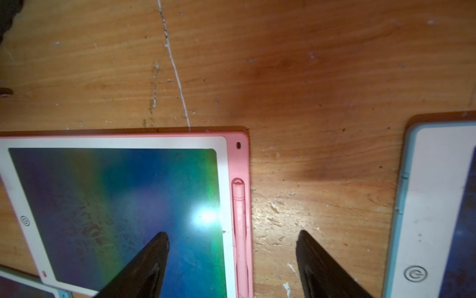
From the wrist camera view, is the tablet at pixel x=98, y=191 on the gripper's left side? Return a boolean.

True

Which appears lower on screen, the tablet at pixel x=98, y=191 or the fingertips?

The fingertips

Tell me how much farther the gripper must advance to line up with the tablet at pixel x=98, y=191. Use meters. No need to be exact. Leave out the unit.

0.07

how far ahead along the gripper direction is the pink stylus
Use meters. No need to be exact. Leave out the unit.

0.04

